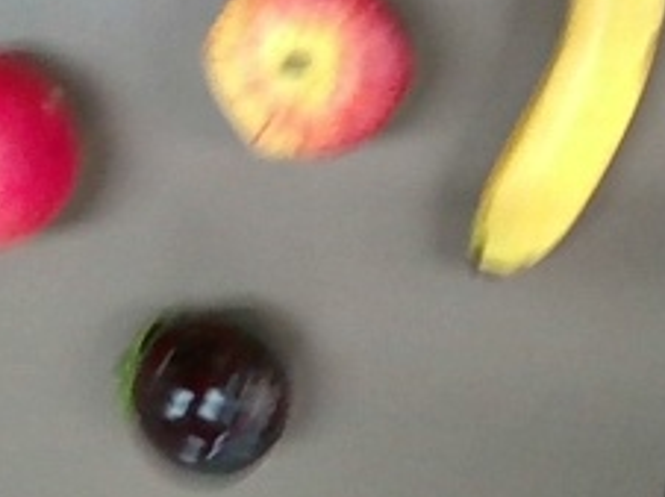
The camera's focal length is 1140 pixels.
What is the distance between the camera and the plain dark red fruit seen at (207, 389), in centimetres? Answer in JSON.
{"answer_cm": 40.8}

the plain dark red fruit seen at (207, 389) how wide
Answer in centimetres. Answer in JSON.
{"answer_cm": 5.7}

